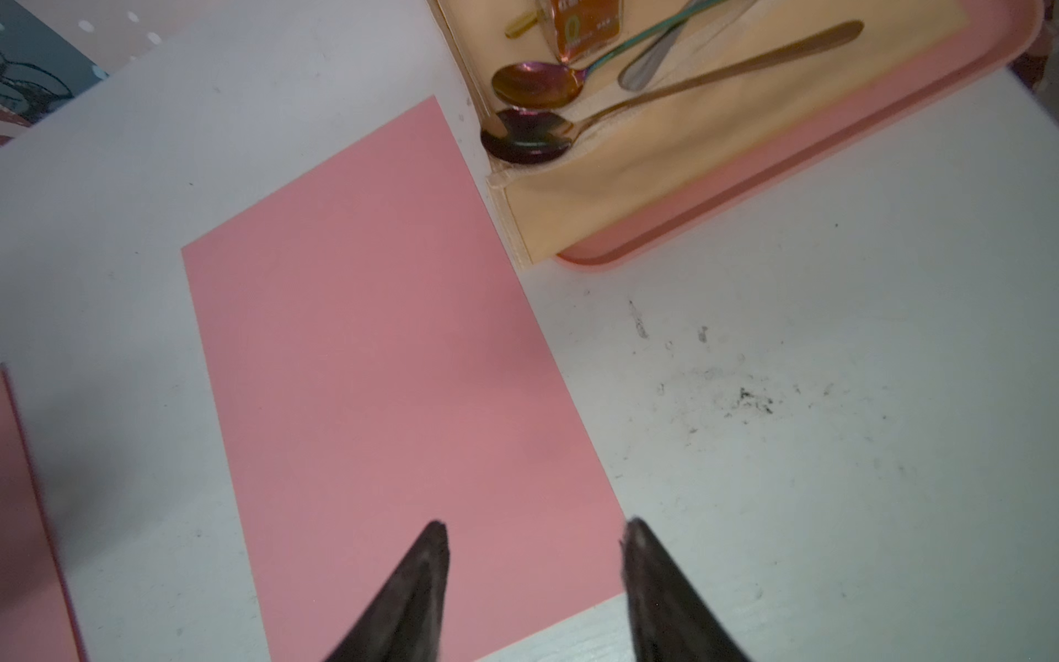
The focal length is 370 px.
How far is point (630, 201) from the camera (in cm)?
19.9
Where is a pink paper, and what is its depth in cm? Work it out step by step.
Location: (399, 415)
Endpoints: (232, 478), (543, 338)
Span in the image = sqrt((543 - 232)**2 + (478 - 338)**2) = 341 px
Physical span ~ 20.8 cm
Depth = focal length * physical span / span in the image = 370 * 20.8 / 341 = 22.6 cm
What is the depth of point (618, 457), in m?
0.191
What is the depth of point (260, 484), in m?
0.224
